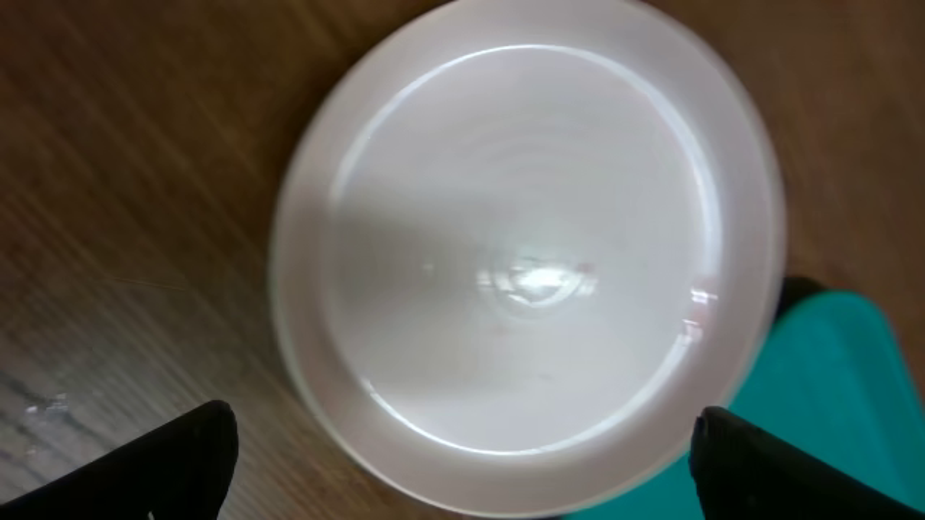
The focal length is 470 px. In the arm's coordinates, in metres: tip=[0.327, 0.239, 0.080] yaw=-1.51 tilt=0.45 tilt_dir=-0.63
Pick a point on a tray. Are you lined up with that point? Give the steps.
Tray: pixel (830, 390)
Where the gripper would land: (397, 329)
Gap right in the picture ~ 0.237 m
Gap up in the picture ~ -0.054 m
Picture right, in the arm's axes = (cos(yaw), sin(yaw)) = (cos(-1.51), sin(-1.51)) = (0.061, -0.998)
Picture up, in the arm's axes = (-sin(yaw), cos(yaw)) = (0.998, 0.061)
Move = gap right * picture right + gap up * picture up = 0.237 * (0.061, -0.998) + (-0.054) * (0.998, 0.061) = (-0.039, -0.240) m
Goal = tip + move = (0.327, 0.239) + (-0.039, -0.240) = (0.288, -0.001) m
Distance to move = sqrt((-0.039)**2 + (-0.240)**2) = 0.243 m
Lined up (within 0.02 m)? 0.243 >= 0.02, so no
